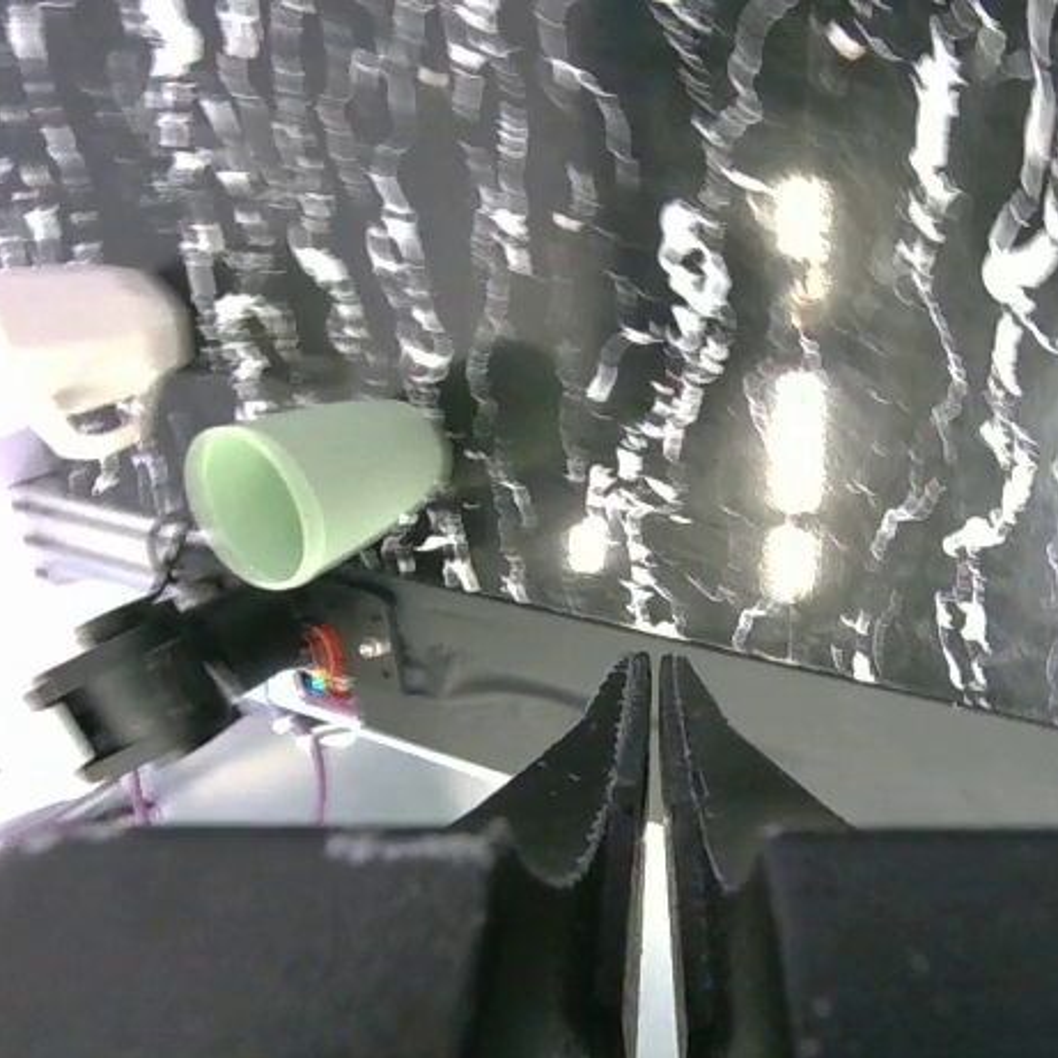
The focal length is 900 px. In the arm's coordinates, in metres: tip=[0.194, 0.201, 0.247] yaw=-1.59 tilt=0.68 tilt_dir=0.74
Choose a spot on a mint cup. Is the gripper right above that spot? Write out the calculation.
Mint cup: at (294, 492)
Going straight down, the gripper lands at: (965, 399)
Gap right in the picture ≈ -0.249 m
Gap up in the picture ≈ -0.043 m
Picture right, in the arm's axes = (cos(yaw), sin(yaw)) = (cos(-1.59), sin(-1.59)) = (-0.019, -1.000)
Picture up, in the arm's axes = (-sin(yaw), cos(yaw)) = (1.000, -0.019)
Move = gap right * picture right + gap up * picture up = -0.249 * (-0.019, -1.000) + (-0.043) * (1.000, -0.019) = (-0.038, 0.250) m
New position = tip + move = (0.194, 0.201) + (-0.038, 0.250) = (0.156, 0.451) m
Length of the move = sqrt((-0.038)^2 + 0.250^2) = 0.253 m
Lined up (within 0.02 m)? 0.253 >= 0.02, so no
